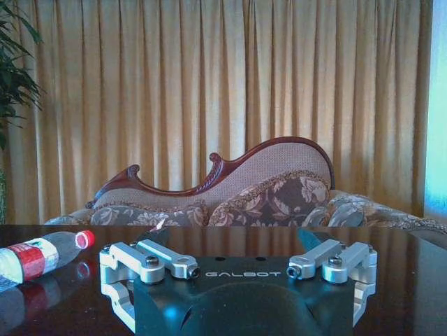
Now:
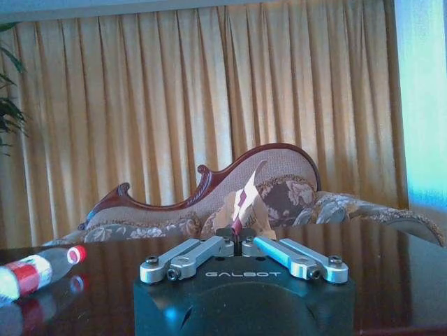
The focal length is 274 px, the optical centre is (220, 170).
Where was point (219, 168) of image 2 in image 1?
[231, 157]
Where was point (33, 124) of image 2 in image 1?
[46, 98]
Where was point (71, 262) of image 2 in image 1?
[79, 248]
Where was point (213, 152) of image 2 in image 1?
[226, 140]
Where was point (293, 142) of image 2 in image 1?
[310, 137]
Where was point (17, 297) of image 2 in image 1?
[21, 281]
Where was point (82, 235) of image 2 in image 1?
[89, 214]
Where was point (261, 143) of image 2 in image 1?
[276, 135]
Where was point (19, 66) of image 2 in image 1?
[36, 36]
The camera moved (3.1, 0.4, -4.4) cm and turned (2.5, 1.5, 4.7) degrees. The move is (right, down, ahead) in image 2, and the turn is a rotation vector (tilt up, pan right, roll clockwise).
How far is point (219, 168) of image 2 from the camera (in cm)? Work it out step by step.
Same point in image 1: (231, 157)
Lens distortion: small
Corrected for the turn = (231, 157) rotated by (-2.5, -1.5, -4.7) degrees = (223, 168)
Disparity in x = 223 - 219 = 4 px, too small to triangulate
Depth by eye ≈ 243.7 cm
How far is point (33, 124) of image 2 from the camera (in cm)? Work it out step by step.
Same point in image 1: (46, 98)
Lens distortion: small
Corrected for the turn = (46, 98) rotated by (-2.5, -1.5, -4.7) degrees = (33, 124)
Disparity in x = 33 - 33 = 0 px, too small to triangulate
Depth by eye ≈ 242.2 cm
